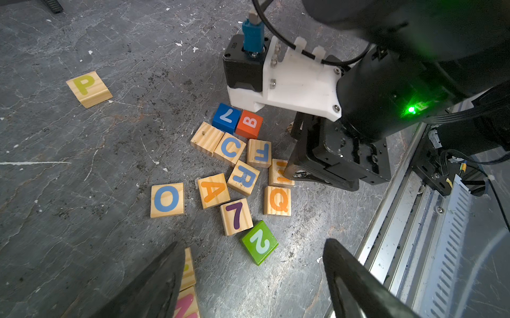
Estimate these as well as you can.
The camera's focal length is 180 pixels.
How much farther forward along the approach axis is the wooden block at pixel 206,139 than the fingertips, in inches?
I'd say 5.2 inches.

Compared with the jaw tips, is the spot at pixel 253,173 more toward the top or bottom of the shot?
The spot at pixel 253,173 is closer to the top edge than the jaw tips.

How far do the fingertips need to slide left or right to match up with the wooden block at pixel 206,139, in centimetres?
About 5.7 centimetres to the left, I think.

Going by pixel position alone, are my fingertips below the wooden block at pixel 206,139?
Yes.

